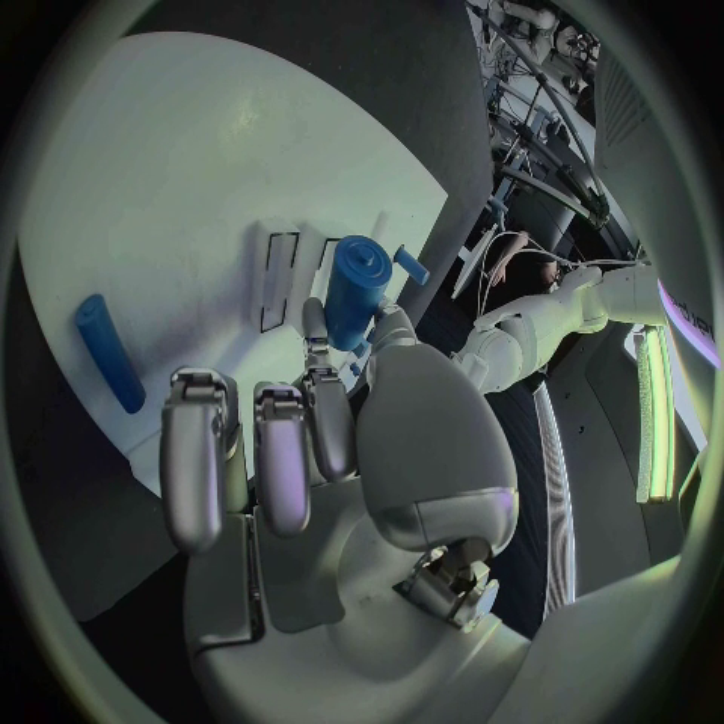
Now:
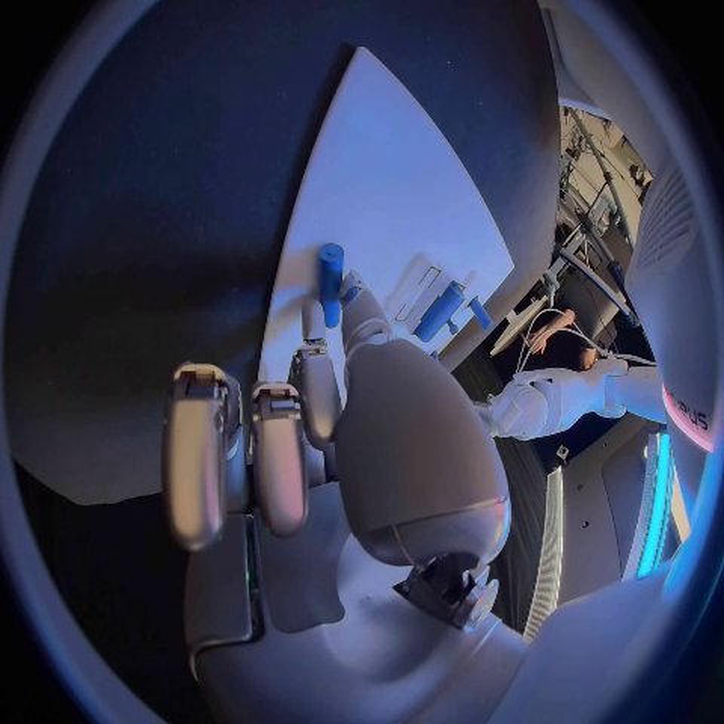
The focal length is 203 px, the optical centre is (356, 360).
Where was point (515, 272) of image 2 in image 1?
[451, 202]
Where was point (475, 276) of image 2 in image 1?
[388, 218]
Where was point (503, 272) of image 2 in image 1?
[436, 206]
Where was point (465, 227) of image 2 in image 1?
[329, 149]
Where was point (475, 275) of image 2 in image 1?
[388, 216]
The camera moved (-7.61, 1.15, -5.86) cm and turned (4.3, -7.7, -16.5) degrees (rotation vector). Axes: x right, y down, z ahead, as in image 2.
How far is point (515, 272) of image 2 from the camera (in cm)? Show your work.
In image 1: (451, 202)
Lens distortion: too large to triangulate
Depth ~ 32.4 cm
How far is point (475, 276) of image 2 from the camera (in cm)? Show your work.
In image 1: (388, 218)
Lens distortion: too large to triangulate
Depth ~ 23.5 cm
